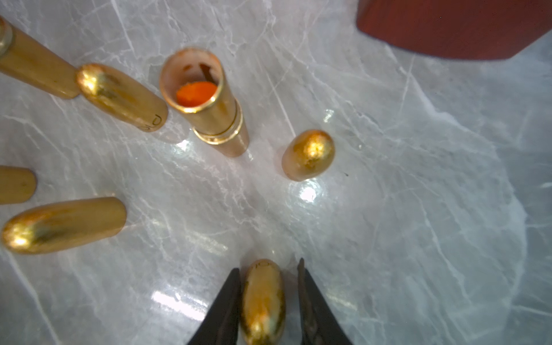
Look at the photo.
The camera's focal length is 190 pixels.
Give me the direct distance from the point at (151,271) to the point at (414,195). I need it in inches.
5.7

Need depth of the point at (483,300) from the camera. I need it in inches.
3.9

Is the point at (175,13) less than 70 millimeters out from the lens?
No.

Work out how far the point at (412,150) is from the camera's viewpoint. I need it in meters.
0.108

